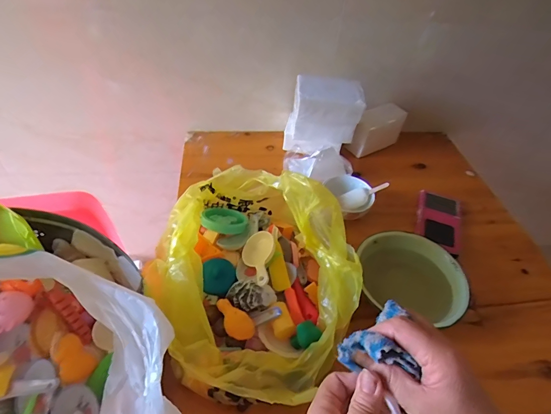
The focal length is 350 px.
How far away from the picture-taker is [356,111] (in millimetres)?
699

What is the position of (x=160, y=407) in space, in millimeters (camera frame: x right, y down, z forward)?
(-102, 178, 308)

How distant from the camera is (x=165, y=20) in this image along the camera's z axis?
2.314ft

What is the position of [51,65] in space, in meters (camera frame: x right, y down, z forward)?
(-0.467, -0.295, 0.720)

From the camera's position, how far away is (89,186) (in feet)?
3.11

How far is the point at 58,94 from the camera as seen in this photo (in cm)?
76.3

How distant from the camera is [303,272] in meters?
0.52

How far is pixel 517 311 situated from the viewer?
564 millimetres

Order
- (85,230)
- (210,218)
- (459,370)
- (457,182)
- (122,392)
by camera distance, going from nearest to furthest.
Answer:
(459,370)
(122,392)
(85,230)
(210,218)
(457,182)

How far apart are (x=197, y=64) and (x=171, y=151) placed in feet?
0.81

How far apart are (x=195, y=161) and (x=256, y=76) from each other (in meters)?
0.23

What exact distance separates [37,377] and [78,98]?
63.1 cm

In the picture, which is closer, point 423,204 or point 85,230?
point 85,230

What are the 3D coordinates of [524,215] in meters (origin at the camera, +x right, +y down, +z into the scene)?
(0.946, 0.032, 1.315)

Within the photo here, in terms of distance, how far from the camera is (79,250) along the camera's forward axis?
1.656 feet

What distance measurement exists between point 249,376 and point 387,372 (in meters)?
0.16

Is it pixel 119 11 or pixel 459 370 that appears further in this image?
pixel 119 11

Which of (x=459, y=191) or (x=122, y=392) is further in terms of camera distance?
(x=459, y=191)

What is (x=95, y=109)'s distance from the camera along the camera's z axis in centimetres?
80.0

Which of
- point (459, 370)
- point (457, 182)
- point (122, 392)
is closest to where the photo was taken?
point (459, 370)

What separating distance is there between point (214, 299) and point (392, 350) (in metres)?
0.27

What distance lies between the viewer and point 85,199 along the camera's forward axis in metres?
0.60

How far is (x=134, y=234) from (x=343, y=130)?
72.7 centimetres
